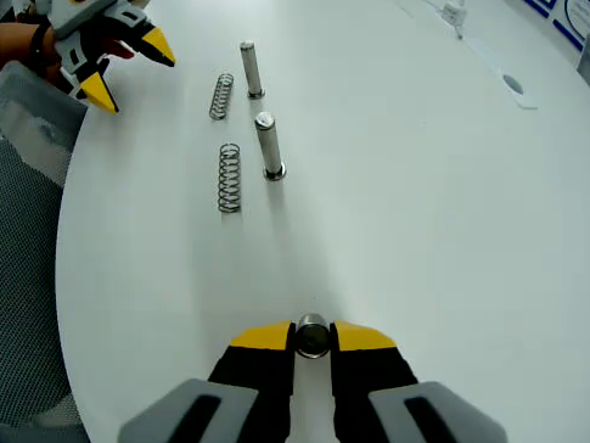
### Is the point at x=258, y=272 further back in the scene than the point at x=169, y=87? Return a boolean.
false

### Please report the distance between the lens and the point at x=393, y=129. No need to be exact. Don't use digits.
two hundred millimetres

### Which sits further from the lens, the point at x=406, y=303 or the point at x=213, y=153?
the point at x=213, y=153

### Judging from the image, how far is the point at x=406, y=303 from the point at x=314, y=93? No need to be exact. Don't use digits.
one hundred ninety-five millimetres

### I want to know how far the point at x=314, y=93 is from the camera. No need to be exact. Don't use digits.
two hundred eighteen millimetres

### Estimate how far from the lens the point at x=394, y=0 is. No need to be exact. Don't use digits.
three hundred eleven millimetres

